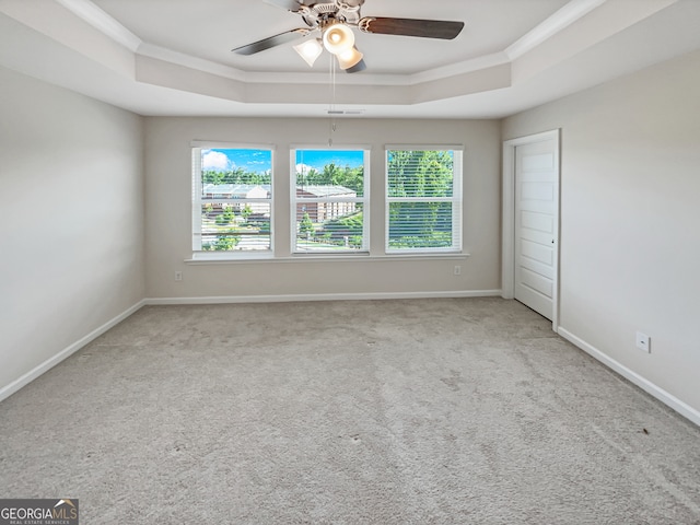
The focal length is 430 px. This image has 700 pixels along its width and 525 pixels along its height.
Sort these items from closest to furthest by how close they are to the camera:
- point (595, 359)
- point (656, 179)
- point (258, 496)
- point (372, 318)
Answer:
point (258, 496)
point (656, 179)
point (595, 359)
point (372, 318)

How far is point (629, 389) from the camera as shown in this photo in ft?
9.91

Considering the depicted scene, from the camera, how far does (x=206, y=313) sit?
5.02 metres

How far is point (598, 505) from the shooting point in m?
1.88

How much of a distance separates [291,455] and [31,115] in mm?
3107

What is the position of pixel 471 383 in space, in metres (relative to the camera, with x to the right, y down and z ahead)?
(0.89, 0.88, 3.13)

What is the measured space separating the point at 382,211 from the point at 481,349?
238 centimetres

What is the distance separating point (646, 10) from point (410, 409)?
2.56 meters

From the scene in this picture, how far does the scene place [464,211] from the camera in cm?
561

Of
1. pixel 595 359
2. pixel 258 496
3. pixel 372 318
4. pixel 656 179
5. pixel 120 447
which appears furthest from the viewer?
pixel 372 318

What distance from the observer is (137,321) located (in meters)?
4.70

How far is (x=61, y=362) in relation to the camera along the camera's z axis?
3.53m

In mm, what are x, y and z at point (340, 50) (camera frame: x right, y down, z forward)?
(-50, -1130, 2285)

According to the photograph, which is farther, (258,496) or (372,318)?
(372,318)

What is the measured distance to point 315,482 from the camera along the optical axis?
2.05 meters

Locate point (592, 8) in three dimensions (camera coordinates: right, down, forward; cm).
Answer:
(147, -154, 260)

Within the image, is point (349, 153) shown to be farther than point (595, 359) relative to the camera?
Yes

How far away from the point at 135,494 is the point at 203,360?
168cm

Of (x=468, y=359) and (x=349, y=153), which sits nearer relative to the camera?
(x=468, y=359)

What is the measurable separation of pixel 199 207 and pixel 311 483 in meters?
4.13

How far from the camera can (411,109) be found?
4.73 m

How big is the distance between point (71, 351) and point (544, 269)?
15.6 feet

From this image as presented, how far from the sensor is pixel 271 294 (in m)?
5.52
